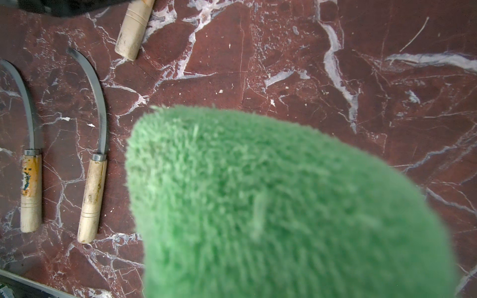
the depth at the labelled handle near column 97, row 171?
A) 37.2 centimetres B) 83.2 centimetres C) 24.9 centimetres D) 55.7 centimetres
C
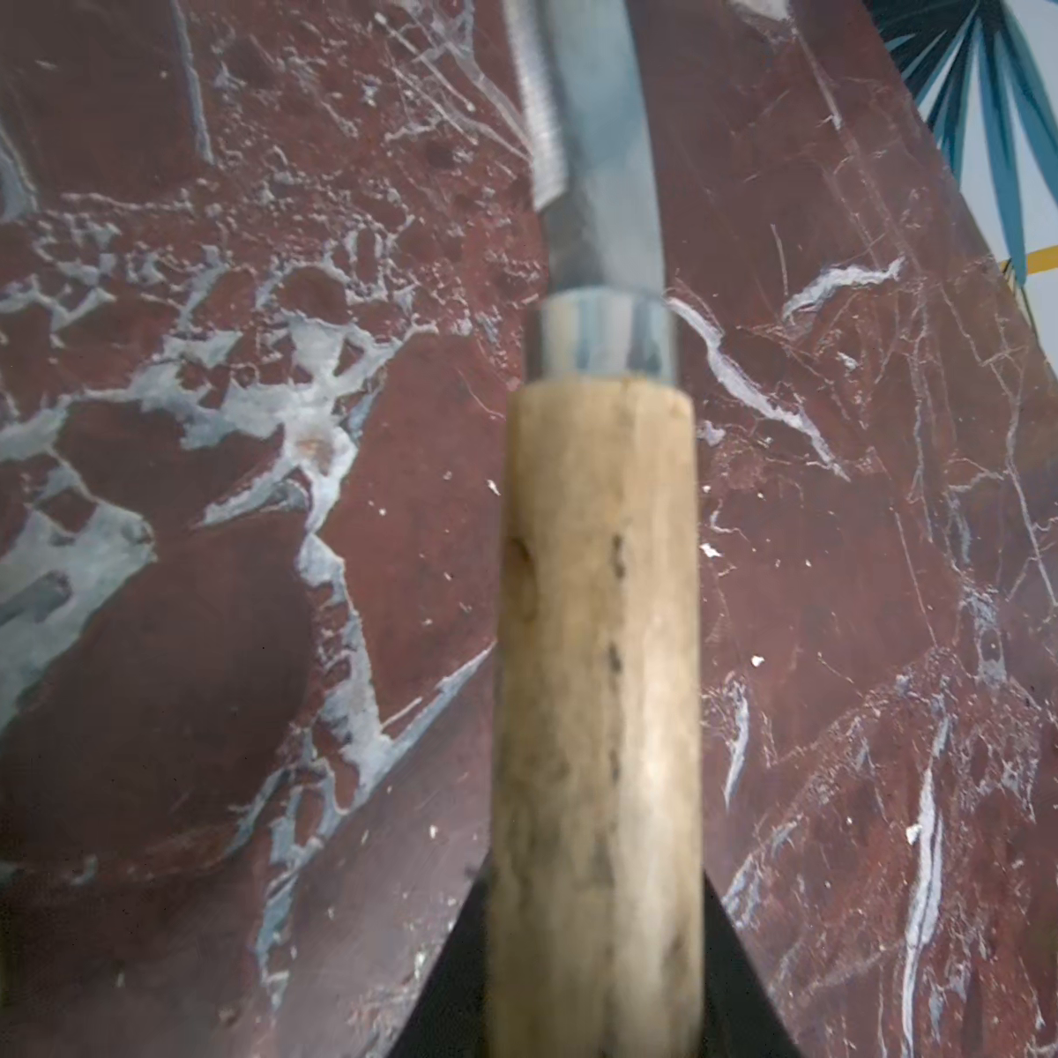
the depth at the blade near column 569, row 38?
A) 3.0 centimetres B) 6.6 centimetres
B
